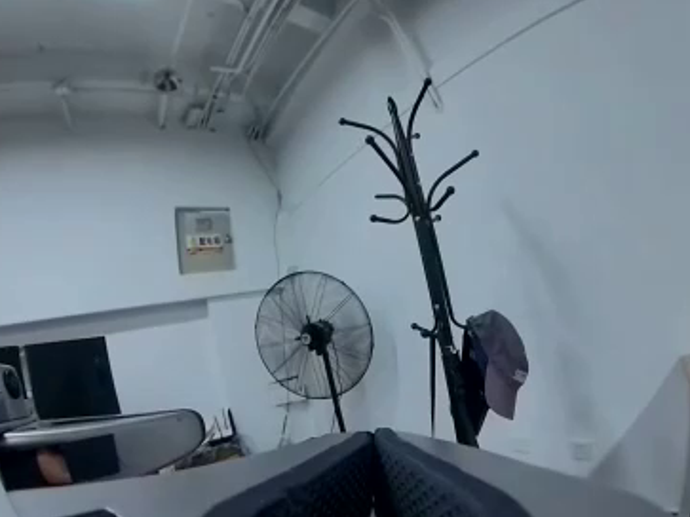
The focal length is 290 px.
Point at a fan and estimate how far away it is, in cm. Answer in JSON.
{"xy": [314, 327], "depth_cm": 187.0}
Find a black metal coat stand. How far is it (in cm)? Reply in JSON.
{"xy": [419, 206], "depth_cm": 84.6}
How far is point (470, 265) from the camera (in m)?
1.433
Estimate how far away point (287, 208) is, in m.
2.834
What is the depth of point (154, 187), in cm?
218.2
